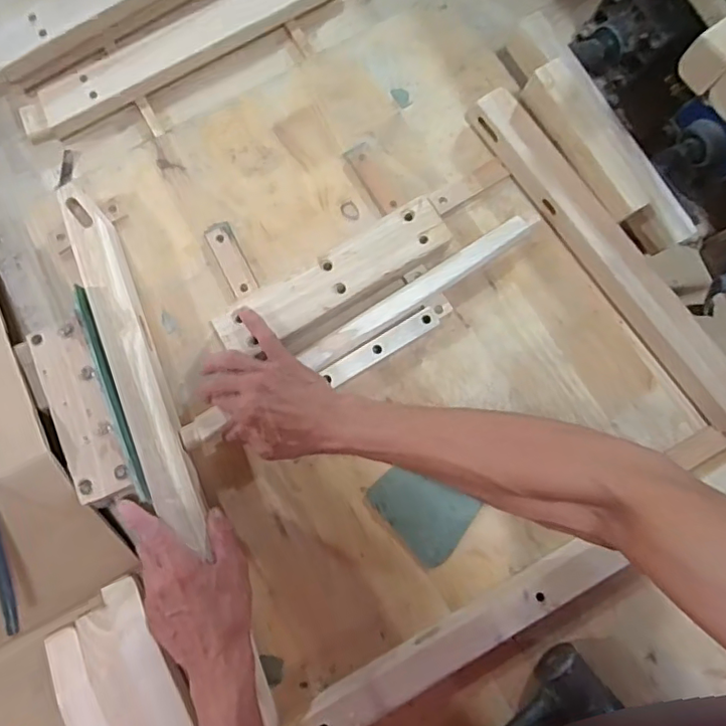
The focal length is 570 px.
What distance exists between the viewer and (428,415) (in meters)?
0.470

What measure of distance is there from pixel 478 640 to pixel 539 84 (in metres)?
0.547

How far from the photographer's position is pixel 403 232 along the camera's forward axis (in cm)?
57.8

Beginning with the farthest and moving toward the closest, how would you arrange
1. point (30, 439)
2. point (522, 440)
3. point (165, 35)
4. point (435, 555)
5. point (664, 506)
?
1. point (165, 35)
2. point (435, 555)
3. point (30, 439)
4. point (522, 440)
5. point (664, 506)

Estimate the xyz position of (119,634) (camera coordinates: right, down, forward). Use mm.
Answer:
(-234, 257, 553)

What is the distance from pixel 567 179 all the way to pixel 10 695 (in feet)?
2.497

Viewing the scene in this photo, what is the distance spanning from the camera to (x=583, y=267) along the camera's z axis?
617mm

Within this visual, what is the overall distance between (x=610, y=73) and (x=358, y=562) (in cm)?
62.7

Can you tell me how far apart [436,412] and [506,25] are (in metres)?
0.503

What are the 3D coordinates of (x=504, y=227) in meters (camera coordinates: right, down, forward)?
(0.147, -0.144, 0.589)

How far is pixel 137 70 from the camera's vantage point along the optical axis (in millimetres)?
636

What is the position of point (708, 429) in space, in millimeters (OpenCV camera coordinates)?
(355, 66, 603)

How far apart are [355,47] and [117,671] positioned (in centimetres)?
70.0

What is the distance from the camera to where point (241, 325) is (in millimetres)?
551

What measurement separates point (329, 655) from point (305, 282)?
14.19 inches

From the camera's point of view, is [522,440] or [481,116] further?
[481,116]

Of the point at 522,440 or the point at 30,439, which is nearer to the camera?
the point at 522,440

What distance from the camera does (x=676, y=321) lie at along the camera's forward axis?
1.895 ft

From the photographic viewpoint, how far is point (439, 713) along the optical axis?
567 millimetres

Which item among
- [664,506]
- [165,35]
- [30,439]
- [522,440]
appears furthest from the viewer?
[165,35]

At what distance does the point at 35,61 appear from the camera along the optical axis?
0.603 m

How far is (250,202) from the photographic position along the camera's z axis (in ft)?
2.025

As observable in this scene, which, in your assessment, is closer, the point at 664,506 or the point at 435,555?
the point at 664,506
